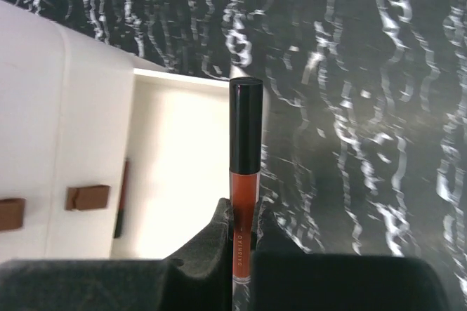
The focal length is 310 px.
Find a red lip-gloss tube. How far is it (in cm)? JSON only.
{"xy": [244, 85], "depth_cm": 11.9}
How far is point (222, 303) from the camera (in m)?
0.065
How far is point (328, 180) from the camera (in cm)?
33.0
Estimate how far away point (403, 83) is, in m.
0.302
